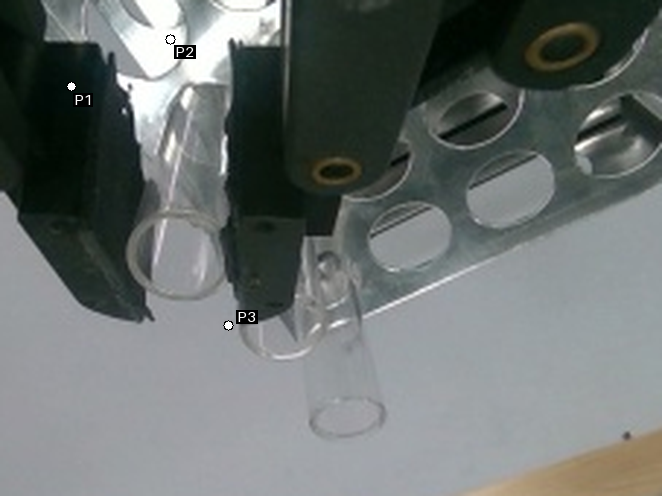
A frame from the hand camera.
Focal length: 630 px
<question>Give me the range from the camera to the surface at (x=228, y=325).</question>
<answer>Around 10.0 inches.</answer>
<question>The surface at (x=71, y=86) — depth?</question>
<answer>Around 3.1 inches.</answer>
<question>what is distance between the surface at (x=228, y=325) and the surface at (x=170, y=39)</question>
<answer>Around 6.6 inches.</answer>
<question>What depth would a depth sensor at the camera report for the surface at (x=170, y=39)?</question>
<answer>Around 4.0 inches.</answer>
